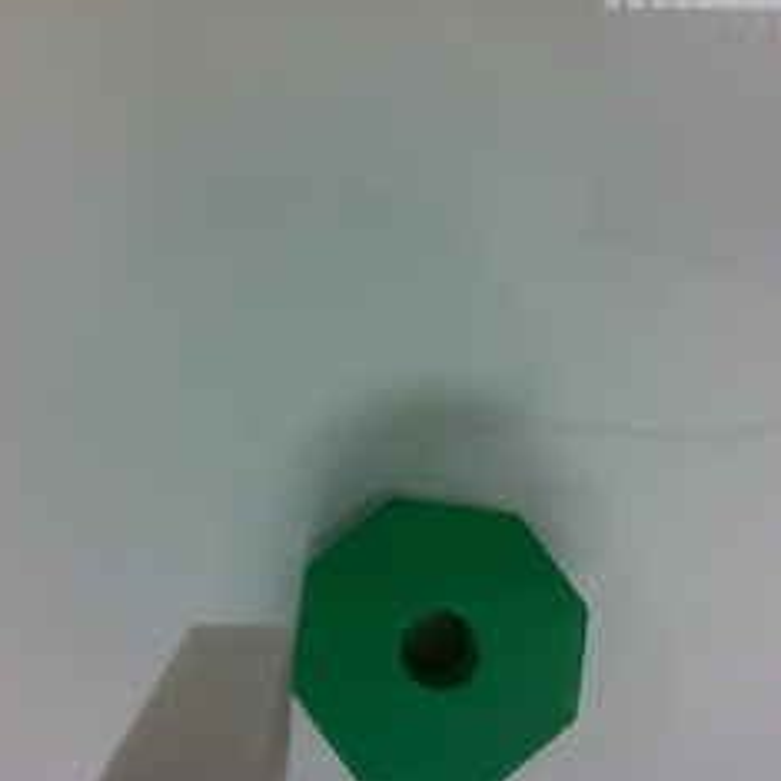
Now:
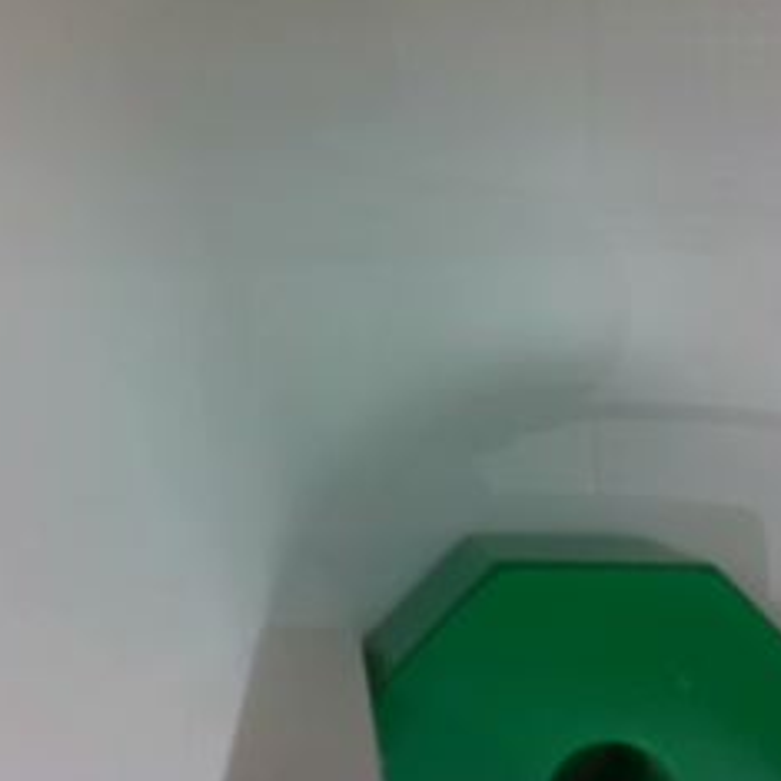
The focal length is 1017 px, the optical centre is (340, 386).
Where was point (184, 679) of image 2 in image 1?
[210, 581]
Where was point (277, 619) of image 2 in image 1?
[270, 544]
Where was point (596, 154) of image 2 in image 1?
[479, 248]
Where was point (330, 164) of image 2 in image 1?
[308, 253]
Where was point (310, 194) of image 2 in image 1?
[295, 272]
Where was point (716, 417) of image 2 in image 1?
[555, 417]
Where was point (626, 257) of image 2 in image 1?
[498, 314]
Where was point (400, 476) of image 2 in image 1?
[350, 454]
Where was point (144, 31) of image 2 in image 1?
[190, 168]
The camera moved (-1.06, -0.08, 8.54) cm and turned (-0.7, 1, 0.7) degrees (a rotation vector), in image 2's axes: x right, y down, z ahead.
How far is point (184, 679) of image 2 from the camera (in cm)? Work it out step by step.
Match in image 1: (210, 581)
Lens distortion: small
With the camera's turn undone = (210, 581) rotated by (0.7, -1, -0.7) degrees = (195, 570)
Shift in y = 570 - 679 = -109 px
Pixels from centre = 570 - 386 = 184 px
Depth = (focal length * move down - pixels from centre * move ahead) / shift = (1017 * (-0.08) - 184 * 8.54) / (-109) = (-81.36 - 1571.36) / (-109) = -1652.72 / (-109) = 15.2 cm
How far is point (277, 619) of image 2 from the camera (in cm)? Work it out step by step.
Match in image 1: (270, 544)
Lens distortion: small
With the camera's turn undone = (270, 544) rotated by (0.7, -1, -0.7) degrees = (254, 532)
Shift in y = 532 - 619 = -87 px
Pixels from centre = 532 - 386 = 146 px
Depth = (focal length * move down - pixels from centre * move ahead) / shift = (1017 * (-0.08) - 146 * 8.54) / (-87) = (-81.36 - 1246.84) / (-87) = -1328.2 / (-87) = 15.3 cm
